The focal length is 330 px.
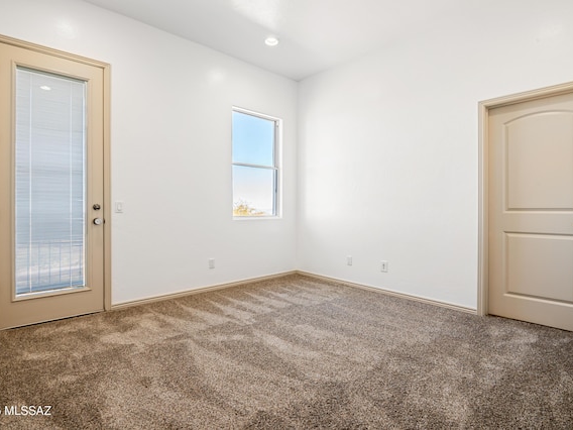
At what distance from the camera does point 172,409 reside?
1.70 meters

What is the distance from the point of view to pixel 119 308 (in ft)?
11.1

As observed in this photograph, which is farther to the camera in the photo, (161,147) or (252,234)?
(252,234)

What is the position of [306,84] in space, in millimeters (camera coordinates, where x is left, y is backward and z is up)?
(-301, -5007, 1995)

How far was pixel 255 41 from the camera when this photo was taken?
391 centimetres

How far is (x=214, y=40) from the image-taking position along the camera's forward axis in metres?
3.91

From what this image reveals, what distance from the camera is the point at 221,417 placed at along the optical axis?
1643mm

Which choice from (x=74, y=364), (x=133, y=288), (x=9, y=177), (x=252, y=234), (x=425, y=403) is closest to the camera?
(x=425, y=403)

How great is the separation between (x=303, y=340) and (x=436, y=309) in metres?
1.66

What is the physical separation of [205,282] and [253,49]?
117 inches

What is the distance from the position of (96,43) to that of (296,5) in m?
2.00

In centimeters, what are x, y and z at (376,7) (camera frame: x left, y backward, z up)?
(-89, -321, 203)

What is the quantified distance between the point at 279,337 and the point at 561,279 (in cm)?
250

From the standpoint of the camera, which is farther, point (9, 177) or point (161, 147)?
point (161, 147)

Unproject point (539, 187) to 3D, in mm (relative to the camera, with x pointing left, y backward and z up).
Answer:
(-2296, -2971, 252)

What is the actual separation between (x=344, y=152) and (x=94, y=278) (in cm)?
331

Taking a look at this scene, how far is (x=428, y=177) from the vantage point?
3647 mm

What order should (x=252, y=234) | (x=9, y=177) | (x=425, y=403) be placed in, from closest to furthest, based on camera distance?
(x=425, y=403), (x=9, y=177), (x=252, y=234)

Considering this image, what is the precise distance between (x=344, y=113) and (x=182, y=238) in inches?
106

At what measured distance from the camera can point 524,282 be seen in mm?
3069

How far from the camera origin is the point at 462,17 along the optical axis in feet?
10.9

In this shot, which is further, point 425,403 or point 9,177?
point 9,177

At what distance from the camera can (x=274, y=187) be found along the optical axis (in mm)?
5028
